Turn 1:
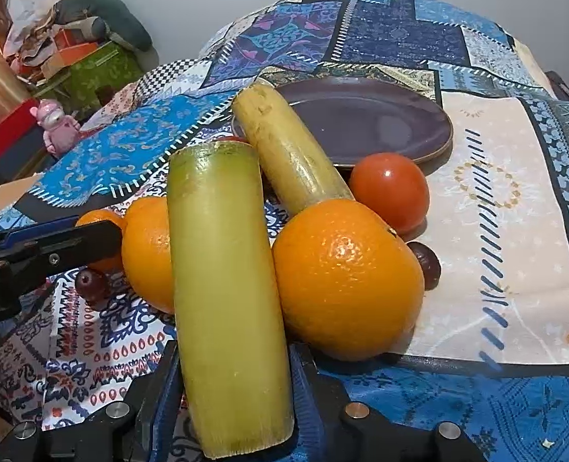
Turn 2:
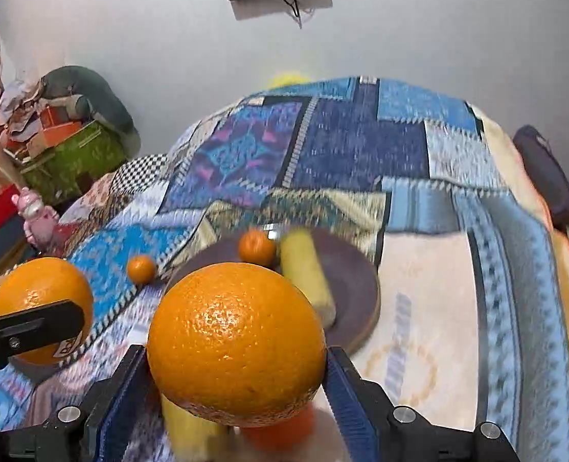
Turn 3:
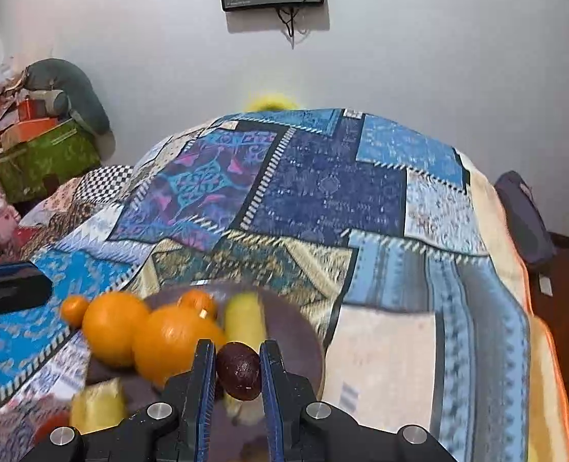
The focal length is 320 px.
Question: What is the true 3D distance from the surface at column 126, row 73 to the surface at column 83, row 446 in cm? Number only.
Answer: 163.4

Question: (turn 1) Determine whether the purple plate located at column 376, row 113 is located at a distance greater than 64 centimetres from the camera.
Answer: no

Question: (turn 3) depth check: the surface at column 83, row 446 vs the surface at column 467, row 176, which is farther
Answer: surface at column 467, row 176

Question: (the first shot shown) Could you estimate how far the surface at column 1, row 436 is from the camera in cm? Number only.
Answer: 9.0

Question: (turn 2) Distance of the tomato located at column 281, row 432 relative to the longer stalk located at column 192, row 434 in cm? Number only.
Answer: 5.2

